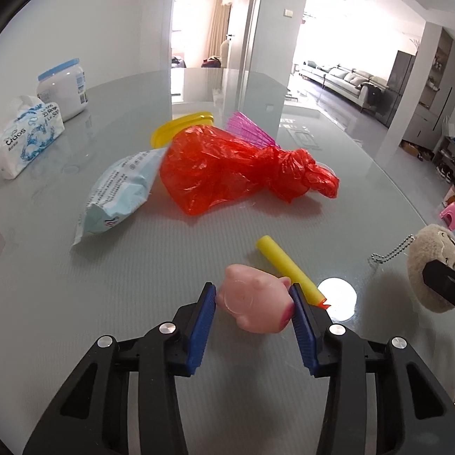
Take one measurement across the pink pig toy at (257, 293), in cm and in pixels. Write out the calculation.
Actual span ~ 3.3 cm
Edges: (247, 331), (264, 271)
Span in the image = sqrt((264 - 247)**2 + (331 - 271)**2) = 62 px
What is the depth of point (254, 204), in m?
0.202
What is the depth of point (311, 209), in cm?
21.0
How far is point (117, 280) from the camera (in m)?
0.134
